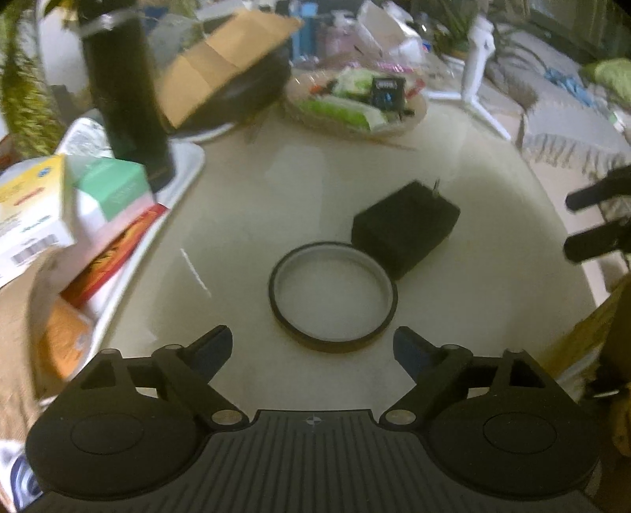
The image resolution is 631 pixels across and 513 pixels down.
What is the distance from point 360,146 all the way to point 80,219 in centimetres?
31.3

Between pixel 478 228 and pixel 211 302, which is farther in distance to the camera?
pixel 478 228

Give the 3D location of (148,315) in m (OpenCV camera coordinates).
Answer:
(-0.125, 0.040, 0.197)

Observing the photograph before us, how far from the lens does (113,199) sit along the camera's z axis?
0.20 meters

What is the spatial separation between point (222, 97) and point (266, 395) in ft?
1.06

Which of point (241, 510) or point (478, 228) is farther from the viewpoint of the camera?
point (478, 228)

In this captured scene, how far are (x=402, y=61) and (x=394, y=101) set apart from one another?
0.28 m

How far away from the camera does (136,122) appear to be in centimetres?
22.2

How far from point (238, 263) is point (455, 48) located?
1.66 metres

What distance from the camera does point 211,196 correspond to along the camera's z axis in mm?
281

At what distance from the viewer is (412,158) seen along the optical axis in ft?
1.07

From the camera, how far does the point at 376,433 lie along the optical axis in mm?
55

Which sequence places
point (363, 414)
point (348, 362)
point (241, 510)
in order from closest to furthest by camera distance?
point (241, 510)
point (363, 414)
point (348, 362)

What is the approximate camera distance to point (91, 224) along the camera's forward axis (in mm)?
190

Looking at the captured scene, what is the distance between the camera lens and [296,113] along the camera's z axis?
1.188 ft

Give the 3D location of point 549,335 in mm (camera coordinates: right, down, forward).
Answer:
(200, 61, 181)

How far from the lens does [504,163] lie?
33.7 cm

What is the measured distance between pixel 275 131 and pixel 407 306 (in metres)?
0.29

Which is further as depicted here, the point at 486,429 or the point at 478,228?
the point at 478,228

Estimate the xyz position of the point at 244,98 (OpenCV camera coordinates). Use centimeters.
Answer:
(-8.7, -21.0, 32.7)

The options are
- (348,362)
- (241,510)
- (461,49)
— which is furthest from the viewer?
(461,49)

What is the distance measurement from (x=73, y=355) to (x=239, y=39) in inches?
15.47

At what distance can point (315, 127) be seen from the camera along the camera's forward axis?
1.184 feet
